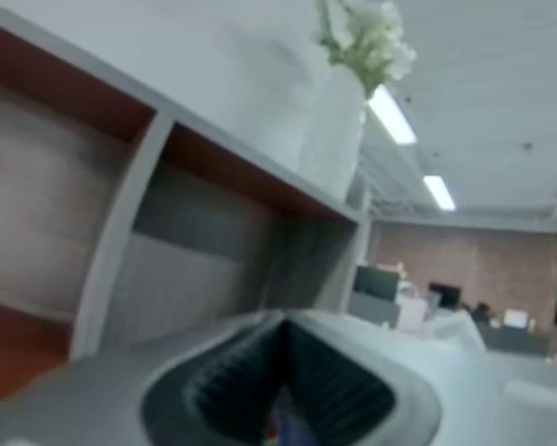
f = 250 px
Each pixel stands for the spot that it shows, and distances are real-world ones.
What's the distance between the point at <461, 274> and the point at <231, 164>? 4.950 metres
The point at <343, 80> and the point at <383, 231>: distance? 5.181 metres
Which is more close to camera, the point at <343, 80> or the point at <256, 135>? the point at <343, 80>
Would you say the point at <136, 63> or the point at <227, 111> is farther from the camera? the point at <227, 111>
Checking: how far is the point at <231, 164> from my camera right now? 0.208 metres
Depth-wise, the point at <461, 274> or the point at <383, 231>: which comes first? the point at <461, 274>
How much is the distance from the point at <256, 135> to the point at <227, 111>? 0.056 metres
